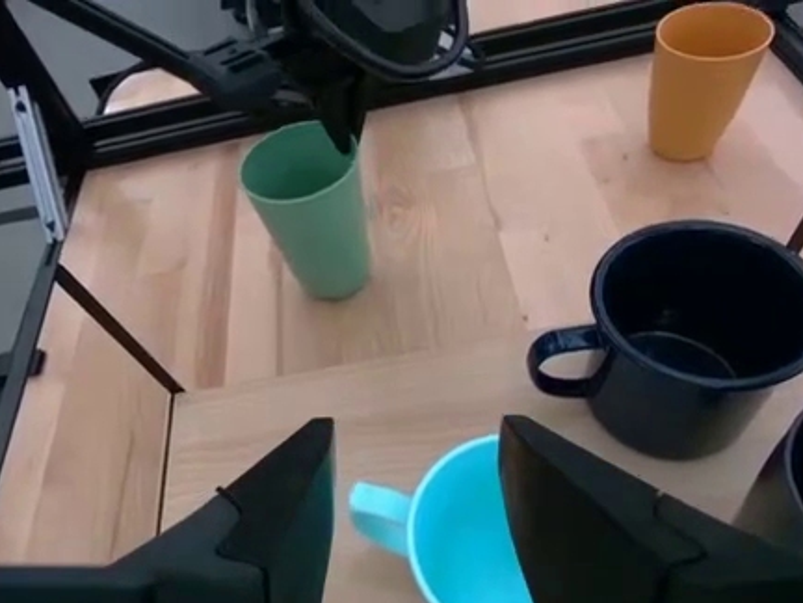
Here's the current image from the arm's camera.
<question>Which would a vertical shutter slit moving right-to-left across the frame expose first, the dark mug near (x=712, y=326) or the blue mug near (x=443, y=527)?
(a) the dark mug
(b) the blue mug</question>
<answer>(a) the dark mug</answer>
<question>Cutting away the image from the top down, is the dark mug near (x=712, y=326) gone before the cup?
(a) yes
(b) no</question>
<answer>(b) no</answer>
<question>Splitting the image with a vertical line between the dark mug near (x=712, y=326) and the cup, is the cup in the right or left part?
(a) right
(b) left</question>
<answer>(b) left</answer>
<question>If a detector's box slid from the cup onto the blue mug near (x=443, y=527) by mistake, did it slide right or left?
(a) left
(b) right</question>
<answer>(b) right</answer>
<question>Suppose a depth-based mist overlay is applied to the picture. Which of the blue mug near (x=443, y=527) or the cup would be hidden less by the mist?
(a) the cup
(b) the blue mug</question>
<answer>(b) the blue mug</answer>
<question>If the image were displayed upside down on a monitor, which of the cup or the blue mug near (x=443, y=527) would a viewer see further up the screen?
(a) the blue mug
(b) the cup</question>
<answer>(a) the blue mug</answer>
